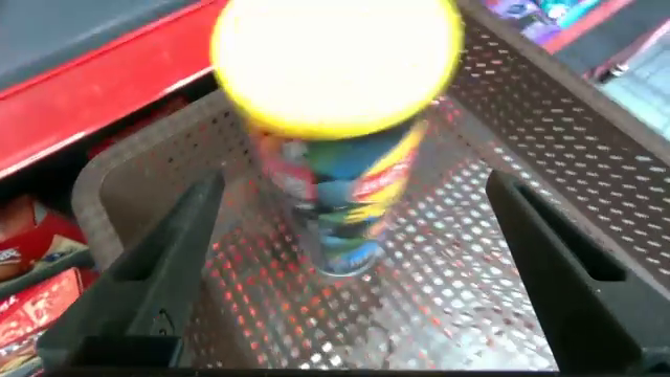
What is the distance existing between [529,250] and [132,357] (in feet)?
0.318

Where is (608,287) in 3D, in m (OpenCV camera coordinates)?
(0.059, 0.021, 0.073)

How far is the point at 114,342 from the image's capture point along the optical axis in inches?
2.36

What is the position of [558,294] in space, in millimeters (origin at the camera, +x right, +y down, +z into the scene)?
(55, 26, 83)

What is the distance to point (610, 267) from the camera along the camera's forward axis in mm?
79

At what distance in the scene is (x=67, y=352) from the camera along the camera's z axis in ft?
0.192

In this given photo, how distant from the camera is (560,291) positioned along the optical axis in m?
0.082

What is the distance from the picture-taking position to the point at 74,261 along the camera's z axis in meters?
0.501

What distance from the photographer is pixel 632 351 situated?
0.062 metres

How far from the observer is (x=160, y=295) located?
73 millimetres

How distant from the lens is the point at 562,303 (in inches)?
3.21

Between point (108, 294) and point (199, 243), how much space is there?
29 mm

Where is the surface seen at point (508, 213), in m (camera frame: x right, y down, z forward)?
(0.054, 0.008, 0.106)

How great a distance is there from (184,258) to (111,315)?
2.3cm

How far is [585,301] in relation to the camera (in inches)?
2.91

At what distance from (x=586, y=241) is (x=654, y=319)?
0.87 inches
